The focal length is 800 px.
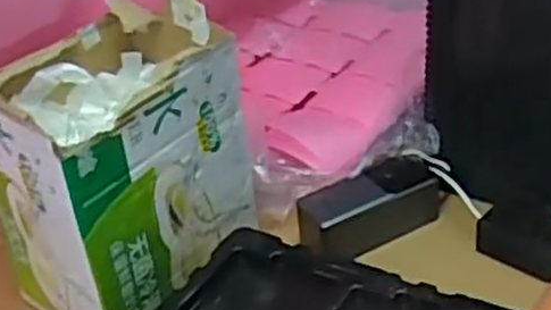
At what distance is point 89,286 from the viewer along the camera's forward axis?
615 mm

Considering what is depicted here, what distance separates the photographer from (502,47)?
0.92 metres

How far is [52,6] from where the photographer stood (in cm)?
122.4

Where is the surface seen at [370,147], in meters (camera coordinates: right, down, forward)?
(0.093, -0.008, 0.784)

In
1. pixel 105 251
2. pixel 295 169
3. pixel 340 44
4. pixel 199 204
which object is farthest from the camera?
pixel 340 44

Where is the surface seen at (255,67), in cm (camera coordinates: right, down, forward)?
(-2.4, -10.5, 96.4)

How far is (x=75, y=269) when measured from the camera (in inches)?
24.21

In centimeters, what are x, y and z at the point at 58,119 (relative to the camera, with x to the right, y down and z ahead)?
(-17.1, -2.8, 64.1)

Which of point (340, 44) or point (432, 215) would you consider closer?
point (432, 215)

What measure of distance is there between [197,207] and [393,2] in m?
0.50

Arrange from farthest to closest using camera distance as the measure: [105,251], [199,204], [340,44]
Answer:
1. [340,44]
2. [199,204]
3. [105,251]

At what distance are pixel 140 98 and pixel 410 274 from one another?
30.4 centimetres

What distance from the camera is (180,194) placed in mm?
652

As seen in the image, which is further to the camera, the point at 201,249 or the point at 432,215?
the point at 432,215

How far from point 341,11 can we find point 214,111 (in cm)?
46.1

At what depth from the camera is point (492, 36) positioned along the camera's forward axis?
2.967ft

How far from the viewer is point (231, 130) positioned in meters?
0.68

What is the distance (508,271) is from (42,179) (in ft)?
1.32

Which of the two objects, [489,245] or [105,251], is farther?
[489,245]

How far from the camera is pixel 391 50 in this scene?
968 millimetres

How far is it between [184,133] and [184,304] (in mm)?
133

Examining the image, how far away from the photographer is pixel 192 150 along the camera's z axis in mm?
651

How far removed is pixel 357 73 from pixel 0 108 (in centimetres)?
46.1
